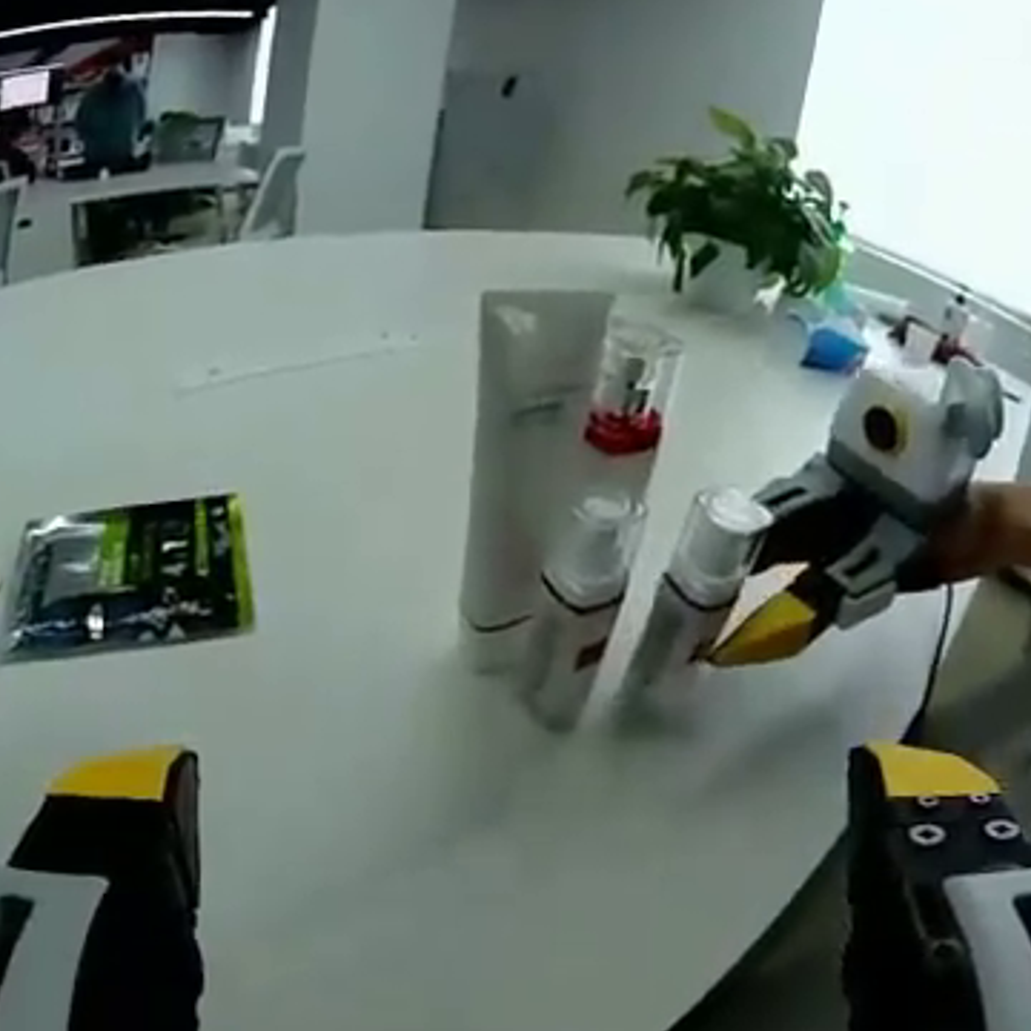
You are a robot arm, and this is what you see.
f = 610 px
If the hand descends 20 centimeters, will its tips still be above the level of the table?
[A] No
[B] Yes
A
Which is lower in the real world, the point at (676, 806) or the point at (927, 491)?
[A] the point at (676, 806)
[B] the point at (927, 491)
A
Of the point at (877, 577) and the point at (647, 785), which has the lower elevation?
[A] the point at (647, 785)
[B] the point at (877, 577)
A
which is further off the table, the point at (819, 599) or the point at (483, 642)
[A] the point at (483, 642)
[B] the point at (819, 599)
B
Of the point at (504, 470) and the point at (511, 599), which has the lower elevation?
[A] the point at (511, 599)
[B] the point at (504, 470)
A
